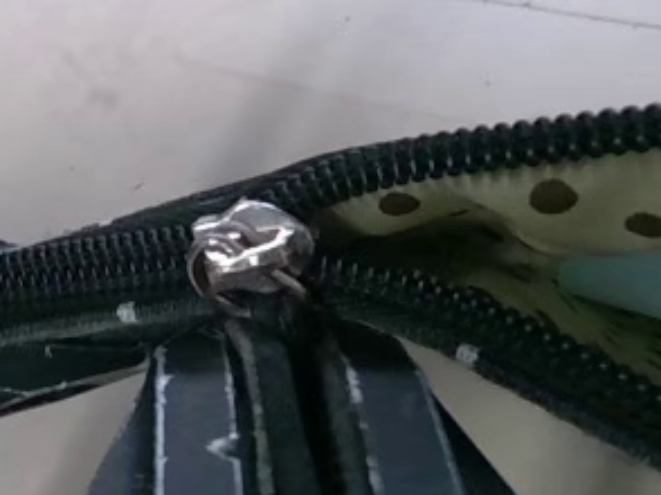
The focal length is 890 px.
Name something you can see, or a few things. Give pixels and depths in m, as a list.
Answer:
- silver zipper slider [250,250]: 0.086 m

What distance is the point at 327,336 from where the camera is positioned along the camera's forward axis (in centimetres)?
8.2

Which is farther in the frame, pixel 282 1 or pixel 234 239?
pixel 282 1

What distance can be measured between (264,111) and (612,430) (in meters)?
0.167

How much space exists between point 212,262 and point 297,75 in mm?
161

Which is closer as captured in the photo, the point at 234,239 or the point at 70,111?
the point at 234,239

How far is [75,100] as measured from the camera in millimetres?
258

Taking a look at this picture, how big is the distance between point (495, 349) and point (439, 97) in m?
0.147

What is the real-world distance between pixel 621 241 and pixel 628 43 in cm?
14.5

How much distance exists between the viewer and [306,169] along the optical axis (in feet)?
0.291

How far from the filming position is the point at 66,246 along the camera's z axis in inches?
3.88

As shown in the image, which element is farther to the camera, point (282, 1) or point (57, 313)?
point (282, 1)

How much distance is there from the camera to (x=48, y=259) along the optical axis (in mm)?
98

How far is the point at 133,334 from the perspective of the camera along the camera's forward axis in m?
0.100

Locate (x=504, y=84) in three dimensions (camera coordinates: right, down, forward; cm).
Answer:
(4.0, -3.9, 22.0)

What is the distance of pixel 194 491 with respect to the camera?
62 mm

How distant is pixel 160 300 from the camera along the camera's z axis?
0.094 m

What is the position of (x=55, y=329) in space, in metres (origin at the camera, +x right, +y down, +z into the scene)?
(-0.031, 0.009, 0.098)
